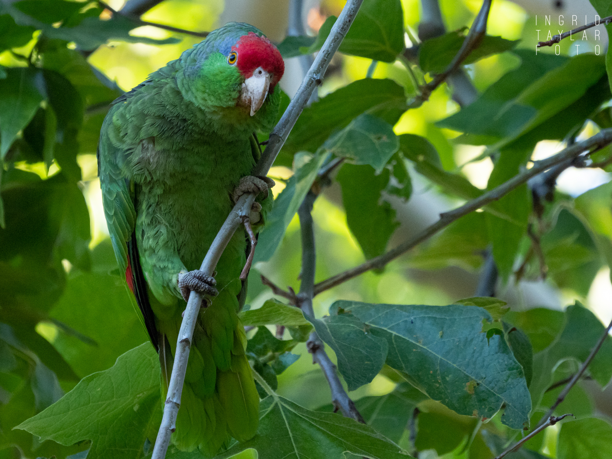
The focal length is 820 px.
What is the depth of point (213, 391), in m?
0.65
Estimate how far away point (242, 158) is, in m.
0.66
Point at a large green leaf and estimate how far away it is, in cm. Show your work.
Position in the image: (451, 357)
Edges: (341, 300), (530, 407)
Apparent size = √((530 − 341)² + (407 − 300)²) = 217 px
Real size ≈ 15.5 cm
Distance = focal length × real size ÷ apparent size = 820 × 15.5 ÷ 217 = 58.6 cm
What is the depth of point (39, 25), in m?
0.73
